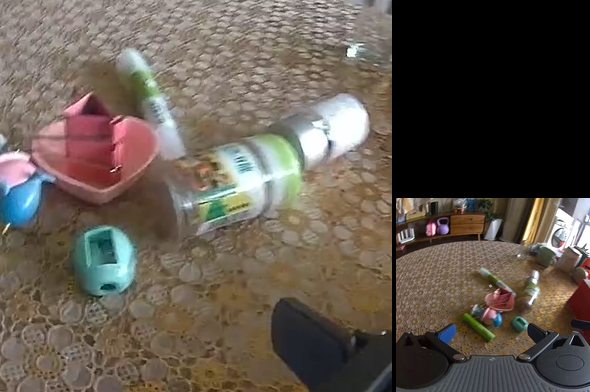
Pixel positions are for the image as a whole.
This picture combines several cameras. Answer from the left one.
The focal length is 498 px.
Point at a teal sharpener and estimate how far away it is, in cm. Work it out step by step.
Pixel: (104, 255)
Edges: (98, 226), (110, 295)
Span in the image = √((110 − 98)² + (295 − 226)²) = 70 px
True span ≈ 3.6 cm
Distance = focal length × true span ÷ span in the image = 498 × 3.6 ÷ 70 = 25.6 cm
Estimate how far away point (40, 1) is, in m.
0.51
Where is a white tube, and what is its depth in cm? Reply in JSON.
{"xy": [147, 95], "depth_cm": 34.9}
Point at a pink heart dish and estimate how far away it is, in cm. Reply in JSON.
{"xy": [98, 152], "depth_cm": 28.0}
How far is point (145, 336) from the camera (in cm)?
23.2
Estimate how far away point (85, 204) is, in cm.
29.3
